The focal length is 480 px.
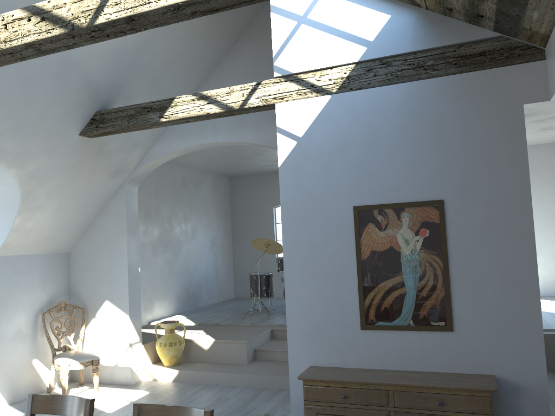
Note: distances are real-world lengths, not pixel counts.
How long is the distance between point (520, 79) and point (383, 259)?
5.77 ft

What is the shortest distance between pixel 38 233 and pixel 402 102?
15.5 feet

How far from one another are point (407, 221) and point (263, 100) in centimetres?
174

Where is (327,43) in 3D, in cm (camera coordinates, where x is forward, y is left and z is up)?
(429, -45, 147)

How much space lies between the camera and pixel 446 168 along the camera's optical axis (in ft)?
12.7

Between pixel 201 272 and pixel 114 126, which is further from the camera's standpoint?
pixel 201 272

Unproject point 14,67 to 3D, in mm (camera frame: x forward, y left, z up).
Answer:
(4171, 2279, 1216)

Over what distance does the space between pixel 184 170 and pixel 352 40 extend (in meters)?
6.31

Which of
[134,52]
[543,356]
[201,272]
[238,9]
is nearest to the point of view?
[543,356]

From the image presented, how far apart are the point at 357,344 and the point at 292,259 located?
91 centimetres

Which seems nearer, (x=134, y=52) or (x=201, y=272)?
(x=134, y=52)

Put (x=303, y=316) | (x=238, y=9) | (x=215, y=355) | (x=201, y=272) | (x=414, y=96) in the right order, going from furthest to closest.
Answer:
(x=201, y=272), (x=215, y=355), (x=238, y=9), (x=303, y=316), (x=414, y=96)

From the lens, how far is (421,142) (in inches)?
156

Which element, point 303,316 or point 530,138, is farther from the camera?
point 530,138

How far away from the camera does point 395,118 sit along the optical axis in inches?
159

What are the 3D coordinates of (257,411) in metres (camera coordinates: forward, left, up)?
(5.17, 0.22, -2.19)

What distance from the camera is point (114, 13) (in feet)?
8.85

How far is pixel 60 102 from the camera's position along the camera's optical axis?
480 centimetres

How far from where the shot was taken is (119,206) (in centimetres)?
661

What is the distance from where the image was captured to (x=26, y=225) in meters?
5.81

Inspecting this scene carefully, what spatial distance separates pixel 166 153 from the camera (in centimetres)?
637

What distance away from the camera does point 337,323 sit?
414 centimetres

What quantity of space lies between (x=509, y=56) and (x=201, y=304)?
7941 millimetres
